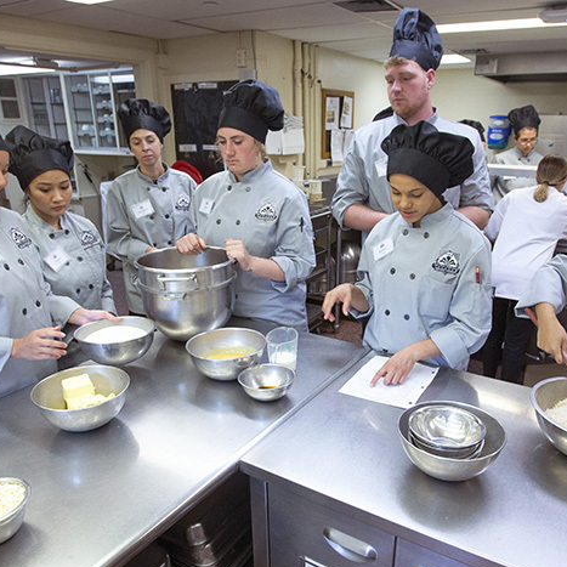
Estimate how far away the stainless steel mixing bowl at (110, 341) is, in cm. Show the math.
Opposite edges: (73, 340), (155, 326)
Actual size ≈ 24.6 cm
Size in pixels = √((155 − 73)² + (340 − 326)²) = 83 px
Focal length ≈ 480 px
Distance = focal length × actual size / size in pixels = 480 × 24.6 / 83 = 142.3 cm
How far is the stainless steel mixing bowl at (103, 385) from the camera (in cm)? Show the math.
Opposite edges: (32, 402), (130, 377)
Actual size ≈ 26.1 cm
Size in pixels = √((130 − 32)² + (402 − 377)²) = 101 px
Distance = focal length × actual size / size in pixels = 480 × 26.1 / 101 = 124.0 cm
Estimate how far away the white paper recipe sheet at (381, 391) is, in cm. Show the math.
Opposite edges: (338, 392), (438, 368)
Actual size ≈ 30.6 cm
Size in pixels = √((438 − 338)² + (392 − 368)²) = 103 px
Distance = focal length × actual size / size in pixels = 480 × 30.6 / 103 = 142.6 cm
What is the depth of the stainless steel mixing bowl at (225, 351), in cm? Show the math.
Opposite edges: (185, 349), (265, 349)
Actual size ≈ 26.4 cm
Size in pixels = 265 − 185 = 80 px
Distance = focal length × actual size / size in pixels = 480 × 26.4 / 80 = 158.4 cm
